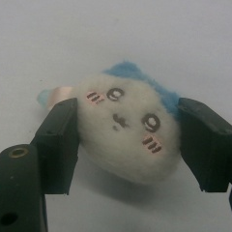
Give the depth of the surface at <124, 93> relative to the camera.
[A] 153 millimeters [B] 95 millimeters
-> B
Of the surface at <98, 170> and the small plush toy seen at <128, 131>, which is a longer way from the camera?
[A] the surface at <98, 170> [B] the small plush toy seen at <128, 131>
-> A
What's the z-distance of the surface at <81, 44> from the camera?
[A] 90 millimeters [B] 49 millimeters [C] 26 millimeters [D] 166 millimeters
-> D
Now find how far the surface at <81, 44> is from the small plush toy seen at <128, 131>.
[A] 420 millimeters [B] 209 millimeters [C] 52 millimeters [D] 104 millimeters
-> D
what is distance of the surface at <155, 204> to the camera
[A] 194 millimeters [B] 122 millimeters [C] 488 millimeters [D] 308 millimeters
-> B
